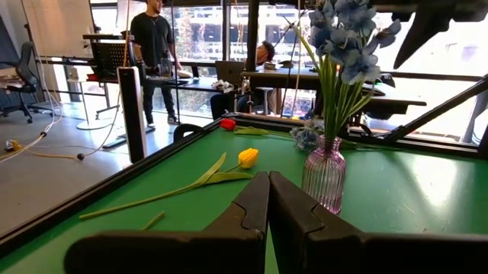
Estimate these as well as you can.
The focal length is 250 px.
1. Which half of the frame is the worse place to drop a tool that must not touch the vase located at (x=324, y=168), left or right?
Right.
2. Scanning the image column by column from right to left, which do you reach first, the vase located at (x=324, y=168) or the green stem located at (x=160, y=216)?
The vase.
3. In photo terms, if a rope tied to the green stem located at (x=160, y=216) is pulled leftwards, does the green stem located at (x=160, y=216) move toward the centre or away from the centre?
Away from the centre.
